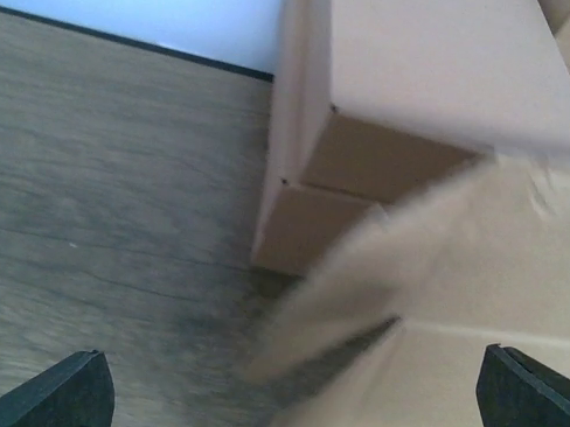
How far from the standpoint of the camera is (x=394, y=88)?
253mm

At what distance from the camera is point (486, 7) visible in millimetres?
338

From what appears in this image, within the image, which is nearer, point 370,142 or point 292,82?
point 370,142

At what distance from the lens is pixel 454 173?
0.26m

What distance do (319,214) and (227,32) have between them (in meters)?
0.28

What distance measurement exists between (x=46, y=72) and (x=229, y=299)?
0.910 feet

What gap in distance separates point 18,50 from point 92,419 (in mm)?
452

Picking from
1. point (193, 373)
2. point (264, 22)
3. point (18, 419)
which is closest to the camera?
point (18, 419)

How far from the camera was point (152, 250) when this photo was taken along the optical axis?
1.206 feet

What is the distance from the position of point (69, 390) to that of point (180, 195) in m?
0.33

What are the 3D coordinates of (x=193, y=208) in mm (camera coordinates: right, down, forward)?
(-79, -5, 397)

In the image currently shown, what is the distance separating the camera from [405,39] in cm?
28.4

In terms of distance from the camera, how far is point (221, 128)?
0.45 metres

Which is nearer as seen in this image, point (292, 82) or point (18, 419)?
point (18, 419)

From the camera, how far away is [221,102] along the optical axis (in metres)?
0.47

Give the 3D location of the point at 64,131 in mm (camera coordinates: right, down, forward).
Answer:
(-193, -72, 402)

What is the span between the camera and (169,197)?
0.40 m

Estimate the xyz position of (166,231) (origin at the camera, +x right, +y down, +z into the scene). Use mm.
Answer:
(-97, 15, 379)

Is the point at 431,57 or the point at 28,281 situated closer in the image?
the point at 431,57

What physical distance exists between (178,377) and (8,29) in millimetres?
372

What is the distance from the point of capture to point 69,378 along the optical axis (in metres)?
0.08

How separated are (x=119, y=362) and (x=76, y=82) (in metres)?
0.27

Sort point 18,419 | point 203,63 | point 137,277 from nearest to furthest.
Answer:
point 18,419
point 137,277
point 203,63
